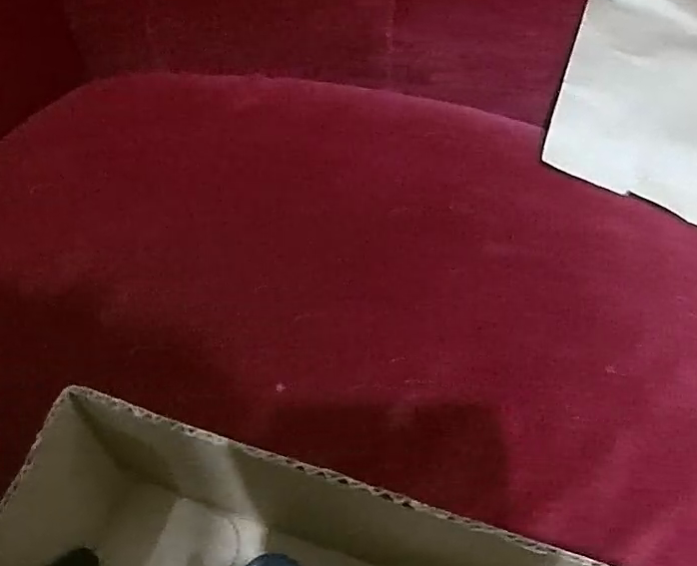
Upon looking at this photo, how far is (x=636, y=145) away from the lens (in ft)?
1.11

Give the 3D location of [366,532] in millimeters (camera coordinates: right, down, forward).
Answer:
(6, 80, 185)

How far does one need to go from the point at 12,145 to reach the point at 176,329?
0.814 feet

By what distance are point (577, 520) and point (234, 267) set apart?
19.9 cm

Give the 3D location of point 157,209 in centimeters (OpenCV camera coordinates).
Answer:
(-10.7, -4.6, 33.9)

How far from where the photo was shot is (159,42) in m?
0.45

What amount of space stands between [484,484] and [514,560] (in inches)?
2.73

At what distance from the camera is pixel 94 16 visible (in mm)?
451

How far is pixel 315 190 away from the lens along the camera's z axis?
34.1 cm

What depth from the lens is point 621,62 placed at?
32.8 centimetres

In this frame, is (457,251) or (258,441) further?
(457,251)

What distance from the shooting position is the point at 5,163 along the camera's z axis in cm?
39.1

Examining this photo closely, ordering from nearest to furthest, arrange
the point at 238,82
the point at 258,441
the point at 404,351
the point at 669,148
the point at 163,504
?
the point at 163,504, the point at 258,441, the point at 404,351, the point at 669,148, the point at 238,82

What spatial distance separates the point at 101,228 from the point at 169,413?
136 mm

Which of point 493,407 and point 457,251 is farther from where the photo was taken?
point 457,251

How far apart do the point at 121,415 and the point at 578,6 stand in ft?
1.12

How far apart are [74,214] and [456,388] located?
0.797 ft

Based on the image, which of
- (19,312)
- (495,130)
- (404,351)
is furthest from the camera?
(495,130)

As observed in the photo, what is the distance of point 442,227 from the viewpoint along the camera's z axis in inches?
12.60

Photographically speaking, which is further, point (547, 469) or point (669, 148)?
point (669, 148)

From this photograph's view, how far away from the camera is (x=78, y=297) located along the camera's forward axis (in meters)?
0.30

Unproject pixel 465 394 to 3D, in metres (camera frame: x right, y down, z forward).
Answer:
(0.050, 0.046, 0.256)

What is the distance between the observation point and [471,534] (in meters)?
0.16
